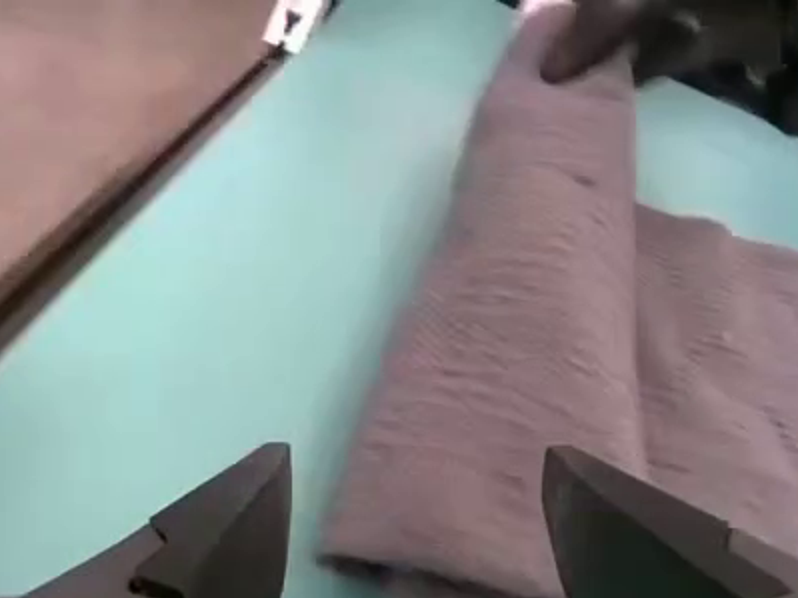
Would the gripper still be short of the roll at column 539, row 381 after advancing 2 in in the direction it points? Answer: Yes.
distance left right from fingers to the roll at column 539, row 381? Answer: Right: 4.6 cm.
